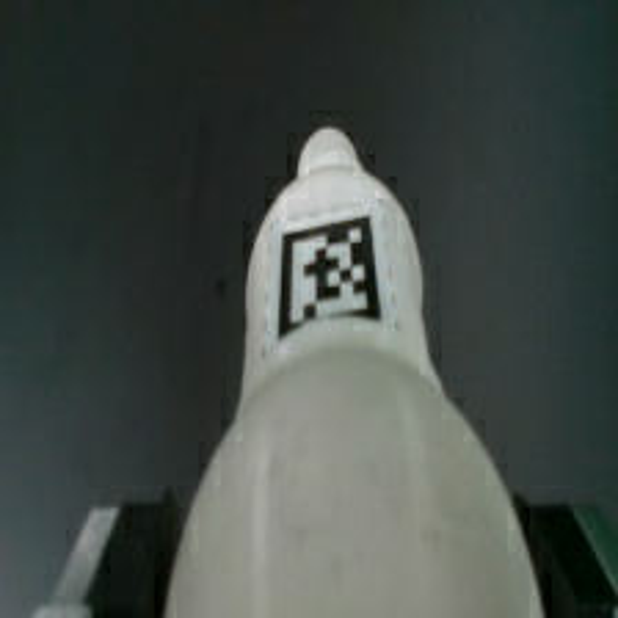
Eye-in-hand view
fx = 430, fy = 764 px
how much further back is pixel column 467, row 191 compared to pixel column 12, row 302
about 3.0 centimetres
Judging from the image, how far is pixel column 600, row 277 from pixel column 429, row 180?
about 9.7 centimetres
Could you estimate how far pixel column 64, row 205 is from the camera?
about 20.4 centimetres
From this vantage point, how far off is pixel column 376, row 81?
about 22.7 centimetres
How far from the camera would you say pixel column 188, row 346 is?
about 20.4 centimetres
